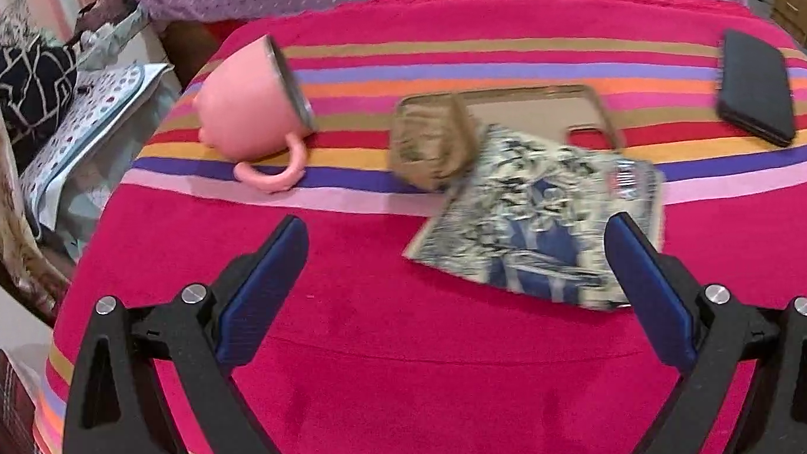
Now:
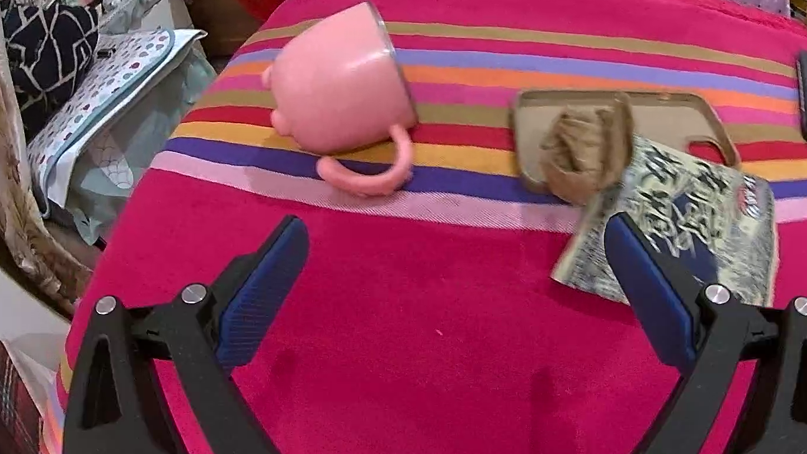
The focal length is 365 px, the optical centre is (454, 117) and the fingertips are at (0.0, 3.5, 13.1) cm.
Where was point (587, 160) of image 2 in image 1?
[427, 150]
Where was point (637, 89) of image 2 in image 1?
[525, 85]
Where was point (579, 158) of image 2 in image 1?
[419, 150]
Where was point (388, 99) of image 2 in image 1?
[279, 113]
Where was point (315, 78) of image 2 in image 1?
[226, 100]
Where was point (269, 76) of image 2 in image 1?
[197, 101]
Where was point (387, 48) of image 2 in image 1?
[276, 72]
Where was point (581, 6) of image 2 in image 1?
[484, 14]
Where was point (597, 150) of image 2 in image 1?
[439, 142]
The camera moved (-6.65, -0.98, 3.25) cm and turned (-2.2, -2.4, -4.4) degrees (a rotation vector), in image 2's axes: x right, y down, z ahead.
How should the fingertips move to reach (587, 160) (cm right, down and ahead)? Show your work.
In image 1: (427, 150)
Lens distortion: small
With the camera's turn undone = (427, 150) rotated by (2.2, 2.4, 4.4) degrees = (440, 134)
Disparity in x = 440 − 587 = -147 px
Pixels from centre = 440 − 454 = -14 px
Depth = (focal length × move right − pixels from centre × move ahead) ÷ disparity = (365 × (-6.65) − (-14) × 3.25) ÷ (-147) = (-2427.25 − (-45.5)) ÷ (-147) = -2381.75 ÷ (-147) = 16.2 cm
Right of the camera ≈ 6.2 cm
Down from the camera ≈ 2.0 cm
From the fingertips = (right, down, depth) − fingertips = (6.2, 2.0, 16.2) − (0.0, 3.5, 13.1) = (6.2, -1.5, 3.1) cm
Between the fingers? no
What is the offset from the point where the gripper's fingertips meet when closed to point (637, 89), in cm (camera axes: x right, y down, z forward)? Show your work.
In image 1: (525, 85)
Lens distortion: too large to triangulate
Depth by eye ≈ 23.2 cm
Right of the camera ≈ 12.8 cm
Down from the camera ≈ -1.9 cm
From the fingertips = (right, down, depth) − fingertips = (12.8, -1.9, 23.2) − (0.0, 3.5, 13.1) = (12.8, -5.4, 10.1) cm
Between the fingers? no
